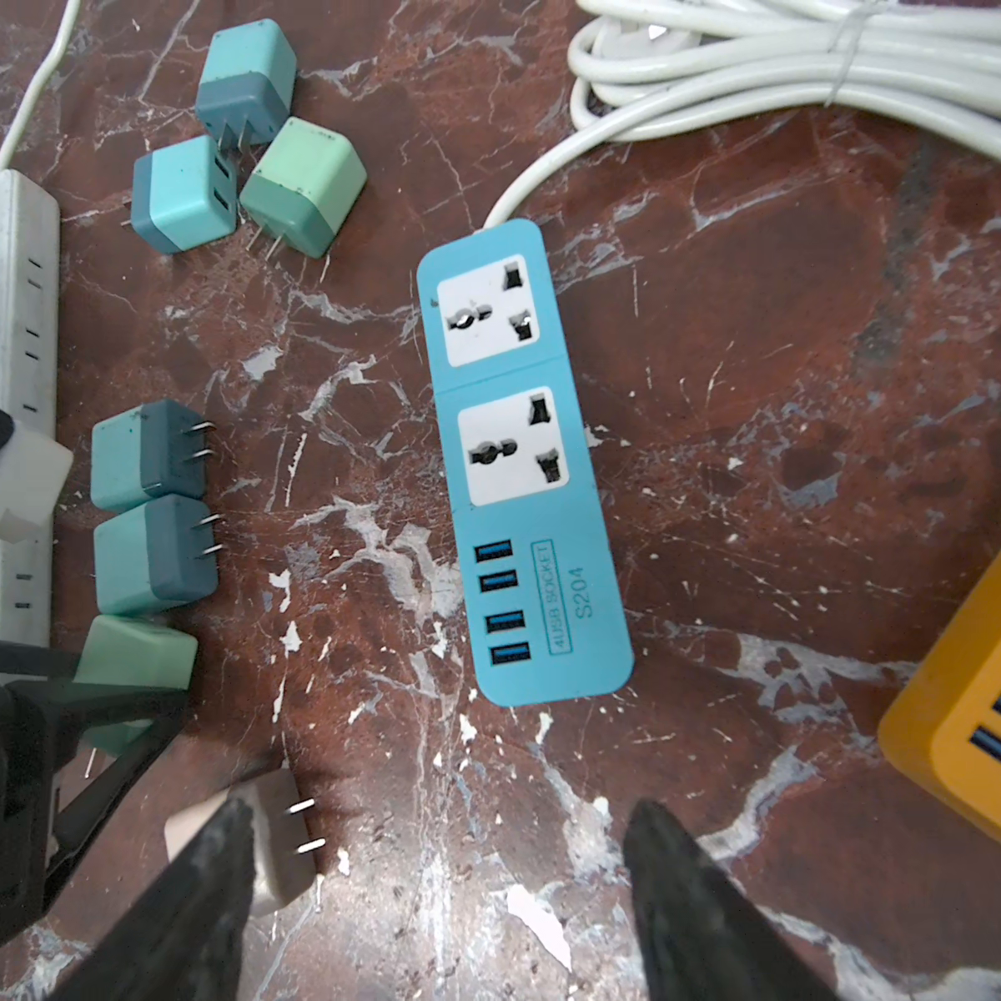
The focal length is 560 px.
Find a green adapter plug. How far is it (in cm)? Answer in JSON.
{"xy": [300, 193], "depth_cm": 25.1}
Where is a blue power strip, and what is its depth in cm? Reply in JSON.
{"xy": [550, 641], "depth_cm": 17.7}
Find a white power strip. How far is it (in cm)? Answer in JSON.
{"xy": [6, 213], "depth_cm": 31.5}
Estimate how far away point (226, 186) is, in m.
0.292
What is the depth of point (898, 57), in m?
0.180
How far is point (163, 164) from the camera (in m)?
0.285
